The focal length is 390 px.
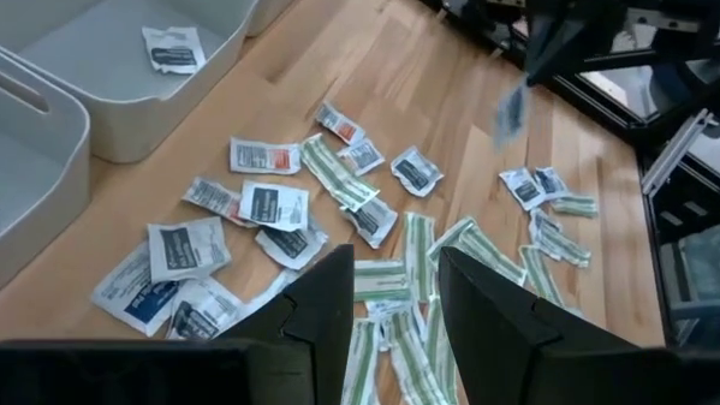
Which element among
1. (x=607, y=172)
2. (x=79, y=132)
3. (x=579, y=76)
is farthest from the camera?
(x=579, y=76)

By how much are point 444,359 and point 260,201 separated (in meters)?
0.205

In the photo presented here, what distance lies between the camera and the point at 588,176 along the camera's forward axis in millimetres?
568

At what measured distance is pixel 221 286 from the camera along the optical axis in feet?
0.930

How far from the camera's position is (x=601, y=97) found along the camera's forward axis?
2.188 ft

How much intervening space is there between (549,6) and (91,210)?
380 millimetres

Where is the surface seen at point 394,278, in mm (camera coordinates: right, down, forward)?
(31, 67, 345)

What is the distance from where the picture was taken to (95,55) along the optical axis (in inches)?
13.00

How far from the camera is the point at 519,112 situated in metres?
0.316

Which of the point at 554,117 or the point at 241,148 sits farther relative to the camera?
the point at 554,117

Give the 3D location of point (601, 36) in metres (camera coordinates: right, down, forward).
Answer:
(0.193, -0.132, 0.305)

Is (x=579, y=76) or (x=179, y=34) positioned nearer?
(x=179, y=34)

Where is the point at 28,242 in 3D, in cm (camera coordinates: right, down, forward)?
(-19.3, 2.3, 22.6)

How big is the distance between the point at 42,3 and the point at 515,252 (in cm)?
48.4

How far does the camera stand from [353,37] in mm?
495

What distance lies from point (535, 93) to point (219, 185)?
0.529 meters

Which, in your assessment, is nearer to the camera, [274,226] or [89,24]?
[274,226]

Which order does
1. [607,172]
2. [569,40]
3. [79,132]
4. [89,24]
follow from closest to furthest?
[79,132], [569,40], [89,24], [607,172]

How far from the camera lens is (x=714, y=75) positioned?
0.574 m

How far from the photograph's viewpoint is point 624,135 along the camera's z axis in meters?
0.663

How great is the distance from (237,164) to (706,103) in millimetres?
693

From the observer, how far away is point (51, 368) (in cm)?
3.4

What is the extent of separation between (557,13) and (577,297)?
300mm
